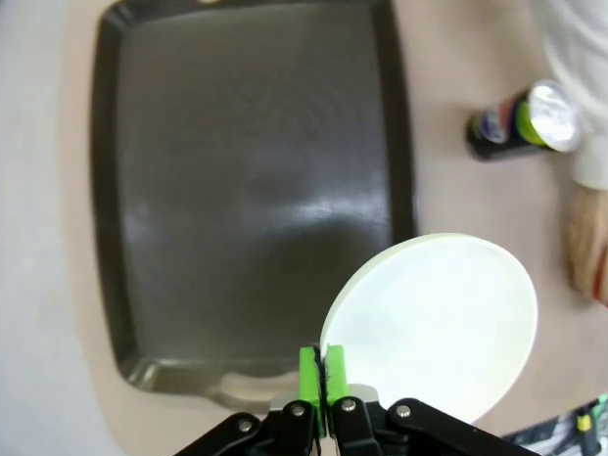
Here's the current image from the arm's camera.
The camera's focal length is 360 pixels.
closer one (the white bowl located at x=434, y=326, pixel x=476, y=188): white bowl located at x=434, y=326
camera depth of pixel x=97, y=423 (centimeters): 29.2
measured depth of pixel x=177, y=238 (centimeters): 29.2
proximity winner pixel x=231, y=76 vs pixel x=357, y=365: pixel x=357, y=365
pixel x=447, y=23 camera depth (centimeters): 32.0
pixel x=159, y=308 z distance from camera (centimeters): 29.5
